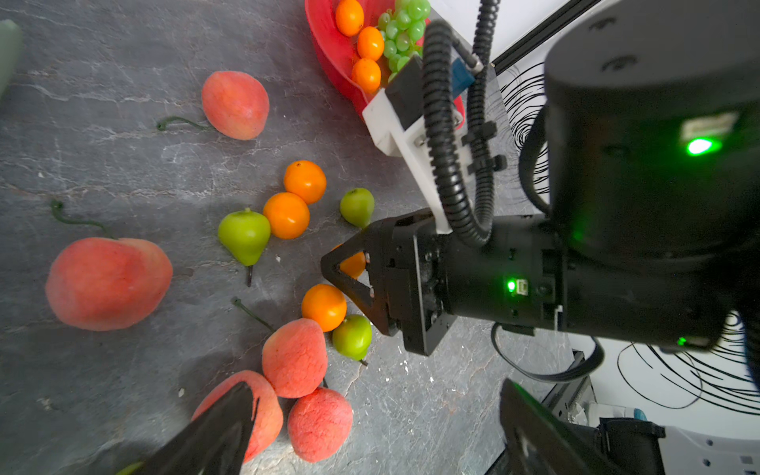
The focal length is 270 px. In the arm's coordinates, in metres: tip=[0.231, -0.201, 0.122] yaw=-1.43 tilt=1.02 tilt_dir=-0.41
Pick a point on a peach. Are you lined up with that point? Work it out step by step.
Peach: at (109, 278)
Where the gripper would land, going straight down: (282, 376)
Gap right in the image ≈ -0.081 m
Gap up in the image ≈ 0.042 m
Image right, in the arm's axes = (cos(yaw), sin(yaw)) = (cos(-1.43), sin(-1.43)) = (0.140, -0.990)
Image up, in the arm's axes = (-sin(yaw), cos(yaw)) = (0.990, 0.140)
Move = gap right × image right + gap up × image up = -0.081 × (0.140, -0.990) + 0.042 × (0.990, 0.140) = (0.030, 0.086) m
Target = tip + move = (0.231, -0.201) + (0.030, 0.086) = (0.261, -0.115) m
Length of the move = √(0.030² + 0.086²) = 0.091 m
Lined up (within 0.02 m)? 0.091 ≥ 0.02, so no
